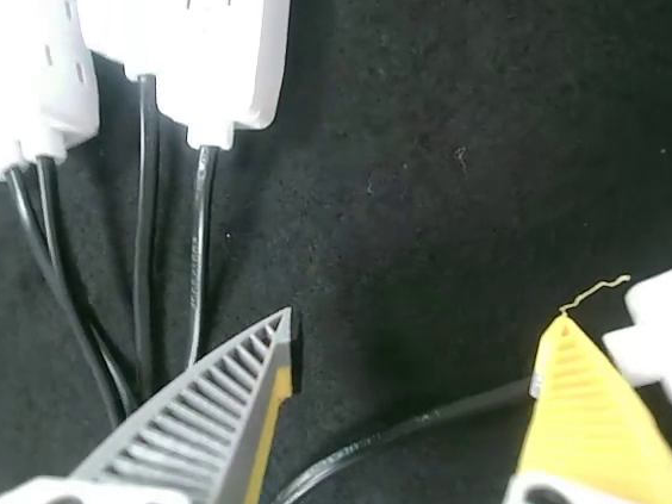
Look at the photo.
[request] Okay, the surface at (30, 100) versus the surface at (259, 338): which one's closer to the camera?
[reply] surface at (259, 338)
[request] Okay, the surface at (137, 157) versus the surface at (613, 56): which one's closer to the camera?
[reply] surface at (613, 56)
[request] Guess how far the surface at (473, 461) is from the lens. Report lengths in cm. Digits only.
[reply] 13.4
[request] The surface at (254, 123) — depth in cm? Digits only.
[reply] 14.5
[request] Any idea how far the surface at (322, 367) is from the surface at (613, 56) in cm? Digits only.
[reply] 10.5
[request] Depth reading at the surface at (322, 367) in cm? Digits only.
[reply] 14.6
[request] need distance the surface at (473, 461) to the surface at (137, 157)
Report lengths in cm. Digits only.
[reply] 12.8
